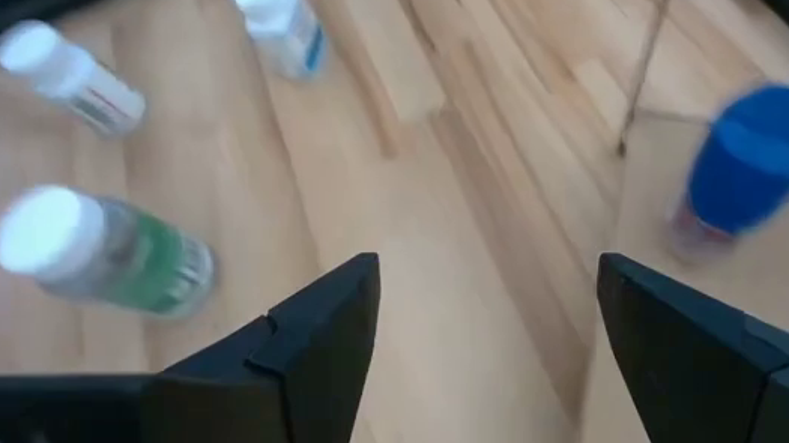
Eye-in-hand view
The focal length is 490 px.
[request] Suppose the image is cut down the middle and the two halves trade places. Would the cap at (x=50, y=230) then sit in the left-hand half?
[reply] No
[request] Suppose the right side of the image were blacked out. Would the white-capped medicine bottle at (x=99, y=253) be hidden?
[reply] No
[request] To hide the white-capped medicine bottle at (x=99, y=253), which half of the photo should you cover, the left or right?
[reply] Left
